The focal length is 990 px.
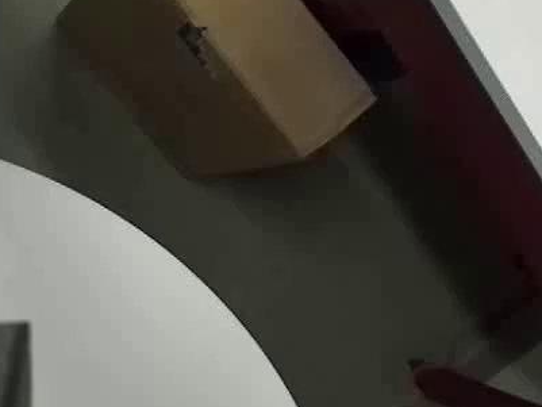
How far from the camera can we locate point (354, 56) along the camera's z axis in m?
1.235

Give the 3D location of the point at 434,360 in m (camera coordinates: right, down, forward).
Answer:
(0.265, 0.262, 1.695)

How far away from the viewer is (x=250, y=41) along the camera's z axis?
3.743ft

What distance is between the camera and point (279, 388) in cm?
84.4

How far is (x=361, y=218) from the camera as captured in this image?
1.655 m

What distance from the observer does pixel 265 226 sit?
160.7 cm

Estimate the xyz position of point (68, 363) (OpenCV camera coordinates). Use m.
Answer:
(-0.163, 0.129, 0.780)

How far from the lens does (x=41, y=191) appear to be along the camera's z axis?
2.544 feet

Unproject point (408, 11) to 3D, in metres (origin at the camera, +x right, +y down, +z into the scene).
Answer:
(0.126, -0.181, 0.984)

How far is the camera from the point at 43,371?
2.536 feet

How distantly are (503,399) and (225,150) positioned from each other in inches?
21.18

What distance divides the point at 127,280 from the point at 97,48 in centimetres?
71.1

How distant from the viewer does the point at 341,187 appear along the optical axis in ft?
5.393

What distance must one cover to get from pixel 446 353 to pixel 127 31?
783 millimetres

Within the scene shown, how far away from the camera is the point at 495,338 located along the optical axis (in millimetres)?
1688

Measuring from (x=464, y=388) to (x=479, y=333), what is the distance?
0.196 meters
